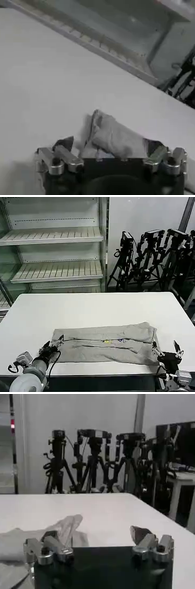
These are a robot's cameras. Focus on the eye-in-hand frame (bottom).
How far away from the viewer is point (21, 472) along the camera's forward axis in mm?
1325

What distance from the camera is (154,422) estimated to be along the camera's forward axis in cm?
184.6

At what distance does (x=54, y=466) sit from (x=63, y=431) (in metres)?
0.213

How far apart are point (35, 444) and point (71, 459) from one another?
33.7 cm

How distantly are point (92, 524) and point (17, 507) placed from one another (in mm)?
245

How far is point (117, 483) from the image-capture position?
1.594 meters

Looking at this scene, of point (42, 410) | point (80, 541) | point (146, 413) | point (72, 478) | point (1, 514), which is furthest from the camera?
point (146, 413)

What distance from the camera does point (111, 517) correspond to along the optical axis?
48.9 centimetres

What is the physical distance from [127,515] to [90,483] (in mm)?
773

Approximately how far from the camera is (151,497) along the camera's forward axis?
1391mm

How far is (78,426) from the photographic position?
1618 millimetres

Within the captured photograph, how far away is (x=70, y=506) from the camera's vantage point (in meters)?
0.552

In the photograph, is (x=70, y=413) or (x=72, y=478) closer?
(x=72, y=478)

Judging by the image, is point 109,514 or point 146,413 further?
point 146,413

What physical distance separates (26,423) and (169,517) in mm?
1429

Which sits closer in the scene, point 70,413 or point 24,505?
point 24,505

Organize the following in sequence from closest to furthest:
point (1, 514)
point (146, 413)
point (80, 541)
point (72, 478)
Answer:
point (80, 541) → point (1, 514) → point (72, 478) → point (146, 413)

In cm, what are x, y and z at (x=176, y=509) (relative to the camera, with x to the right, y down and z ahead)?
(64.8, 15.1, 145.6)

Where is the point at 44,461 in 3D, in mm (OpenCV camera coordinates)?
(-470, -270, 1553)

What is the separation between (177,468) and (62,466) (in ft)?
4.210

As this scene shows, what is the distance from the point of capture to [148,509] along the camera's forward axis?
21.89 inches

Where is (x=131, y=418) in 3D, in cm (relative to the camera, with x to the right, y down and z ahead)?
(33.6, -72.7, 177.1)

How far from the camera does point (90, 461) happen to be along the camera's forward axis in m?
1.243
